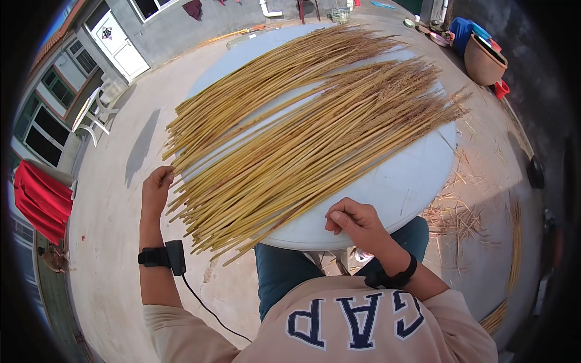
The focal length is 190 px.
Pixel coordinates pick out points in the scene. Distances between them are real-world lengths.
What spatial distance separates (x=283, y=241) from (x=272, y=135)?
0.223 meters

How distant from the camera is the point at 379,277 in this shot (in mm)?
296

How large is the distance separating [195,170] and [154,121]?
1.815 metres

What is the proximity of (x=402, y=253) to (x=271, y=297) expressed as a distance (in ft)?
1.167

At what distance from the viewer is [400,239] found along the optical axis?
479 mm

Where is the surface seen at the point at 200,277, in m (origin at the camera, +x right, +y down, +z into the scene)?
(-0.583, 0.629, 0.963)

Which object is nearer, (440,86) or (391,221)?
(391,221)

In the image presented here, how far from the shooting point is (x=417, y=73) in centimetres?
39.4

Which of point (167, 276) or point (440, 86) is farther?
point (440, 86)

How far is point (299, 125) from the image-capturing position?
0.393 metres

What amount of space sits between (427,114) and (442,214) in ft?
2.977

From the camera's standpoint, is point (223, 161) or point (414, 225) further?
point (414, 225)

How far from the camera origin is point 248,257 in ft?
3.243

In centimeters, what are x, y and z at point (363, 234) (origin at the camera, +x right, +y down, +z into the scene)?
(10.9, 8.4, 26.0)

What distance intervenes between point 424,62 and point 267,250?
847 mm

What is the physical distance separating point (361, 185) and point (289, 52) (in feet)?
1.541

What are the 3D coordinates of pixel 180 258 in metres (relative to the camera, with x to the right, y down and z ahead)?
(-0.210, 0.150, 0.283)

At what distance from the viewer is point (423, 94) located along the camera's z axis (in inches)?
15.35

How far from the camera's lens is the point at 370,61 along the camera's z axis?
45.0cm

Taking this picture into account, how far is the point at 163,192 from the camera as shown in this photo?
308 millimetres

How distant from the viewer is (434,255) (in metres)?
0.813
